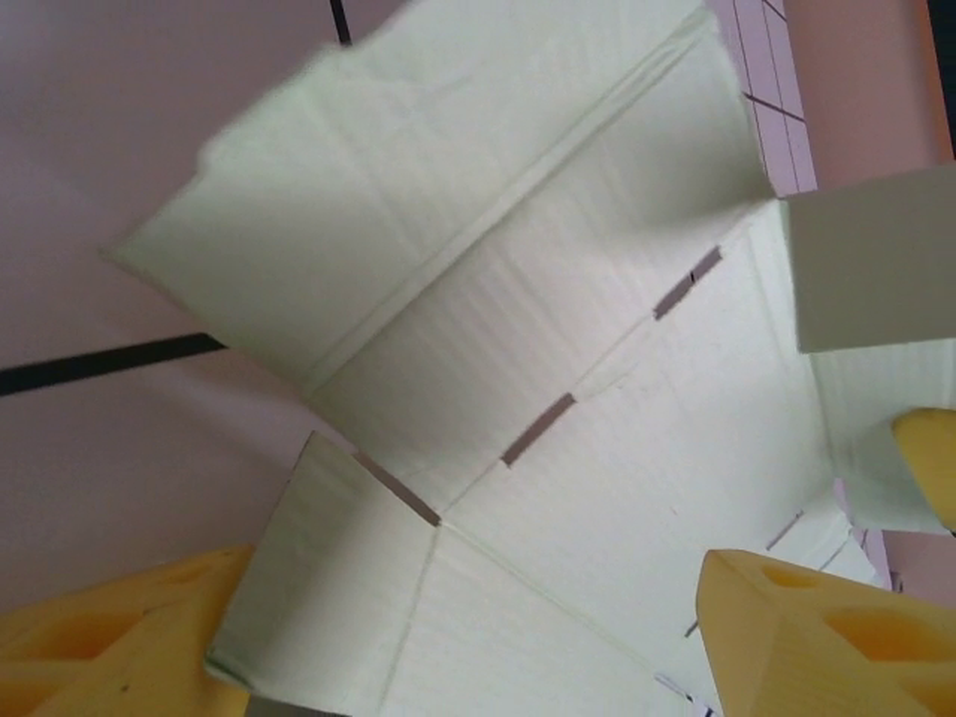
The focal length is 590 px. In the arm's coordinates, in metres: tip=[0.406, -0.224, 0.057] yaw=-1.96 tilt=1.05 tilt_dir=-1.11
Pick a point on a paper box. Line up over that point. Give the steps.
Paper box: pixel (523, 344)
Spot straight below the gripper: (389, 567)
Error right in the image ≈ 0.010 m
Error up in the image ≈ 0.041 m
Image right, in the arm's axes = (cos(yaw), sin(yaw)) = (cos(-1.96), sin(-1.96)) = (-0.379, -0.925)
Image up, in the arm's axes = (-sin(yaw), cos(yaw)) = (0.925, -0.379)
Move = error right · image right + error up · image up = 0.010 · (-0.379, -0.925) + 0.041 · (0.925, -0.379) = (0.034, -0.025) m
New position = tip + move = (0.406, -0.224) + (0.034, -0.025) = (0.440, -0.249) m
Distance to move = √(0.034² + (-0.025)²) = 0.042 m
Already lined up (within 0.02 m)? 0.042 ≥ 0.02, so no
